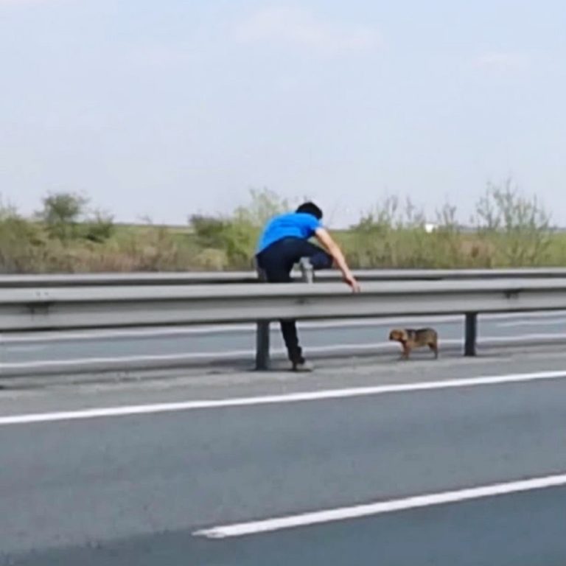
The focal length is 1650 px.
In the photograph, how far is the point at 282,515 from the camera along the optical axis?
9.07 metres

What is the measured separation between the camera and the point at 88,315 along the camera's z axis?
44.7 feet

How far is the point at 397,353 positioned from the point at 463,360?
855 millimetres

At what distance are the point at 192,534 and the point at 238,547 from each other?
36 cm

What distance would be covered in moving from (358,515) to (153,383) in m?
5.22

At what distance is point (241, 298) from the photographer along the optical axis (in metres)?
14.6

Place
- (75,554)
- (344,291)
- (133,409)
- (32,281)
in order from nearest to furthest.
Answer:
(75,554) → (133,409) → (344,291) → (32,281)

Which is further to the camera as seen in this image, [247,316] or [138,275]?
[138,275]

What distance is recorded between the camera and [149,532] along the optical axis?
337 inches

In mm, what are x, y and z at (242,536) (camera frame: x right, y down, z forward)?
(-208, 1311, 8570)

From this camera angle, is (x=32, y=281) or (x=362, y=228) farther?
(x=362, y=228)

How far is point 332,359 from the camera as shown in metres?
16.4

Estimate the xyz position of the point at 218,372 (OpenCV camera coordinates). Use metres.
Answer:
(-0.59, 0.82, 15.11)

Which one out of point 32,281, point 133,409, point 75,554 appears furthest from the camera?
point 32,281

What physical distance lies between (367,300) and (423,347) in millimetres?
1574

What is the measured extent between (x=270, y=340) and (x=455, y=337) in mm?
5058

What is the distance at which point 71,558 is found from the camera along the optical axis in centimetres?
791

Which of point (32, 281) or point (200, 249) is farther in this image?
point (200, 249)

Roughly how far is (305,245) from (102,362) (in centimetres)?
226

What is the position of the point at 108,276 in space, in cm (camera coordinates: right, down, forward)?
(-214, -8, 2031)

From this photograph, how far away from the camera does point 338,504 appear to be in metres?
9.41

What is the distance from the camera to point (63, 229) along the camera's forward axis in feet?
136

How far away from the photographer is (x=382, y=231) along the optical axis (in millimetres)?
38750
